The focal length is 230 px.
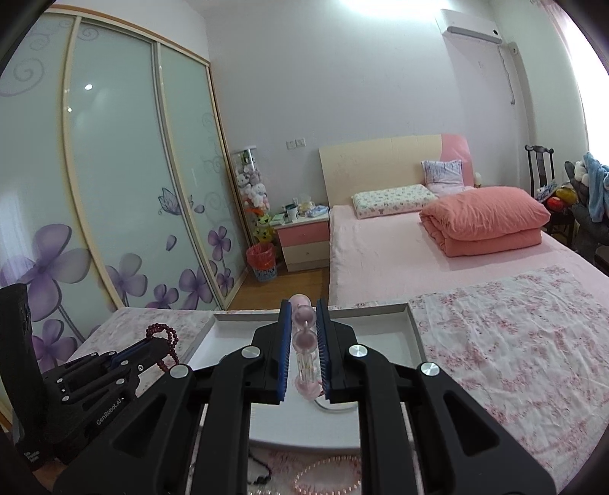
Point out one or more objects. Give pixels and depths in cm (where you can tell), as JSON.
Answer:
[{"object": "red bracelet", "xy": [164, 335]}, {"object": "pink pearl bracelet", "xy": [327, 475]}, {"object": "tray", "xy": [414, 331], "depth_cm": 26.8}]

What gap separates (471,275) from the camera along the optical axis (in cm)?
82.4

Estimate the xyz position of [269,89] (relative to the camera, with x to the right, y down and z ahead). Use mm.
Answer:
(-324, -1484, 1834)

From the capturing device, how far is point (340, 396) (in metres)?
0.066

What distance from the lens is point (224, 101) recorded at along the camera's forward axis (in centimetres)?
190.4

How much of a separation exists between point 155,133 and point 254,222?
1252 mm

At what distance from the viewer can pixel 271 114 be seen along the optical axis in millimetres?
1935

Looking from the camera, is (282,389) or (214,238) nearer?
(282,389)

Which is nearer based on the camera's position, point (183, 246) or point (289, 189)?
point (183, 246)

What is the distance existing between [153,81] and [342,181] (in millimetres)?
1776

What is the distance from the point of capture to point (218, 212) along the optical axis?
74.11 inches

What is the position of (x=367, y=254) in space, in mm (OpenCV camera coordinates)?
(333, 41, 1207)

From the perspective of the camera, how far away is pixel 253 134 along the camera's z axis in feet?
6.645

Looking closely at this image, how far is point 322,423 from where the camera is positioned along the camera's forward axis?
7.92 inches

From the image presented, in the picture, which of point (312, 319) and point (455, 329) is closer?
point (312, 319)

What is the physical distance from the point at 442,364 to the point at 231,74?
8.474 ft

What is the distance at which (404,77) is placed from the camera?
5.345 feet

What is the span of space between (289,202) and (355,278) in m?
1.386
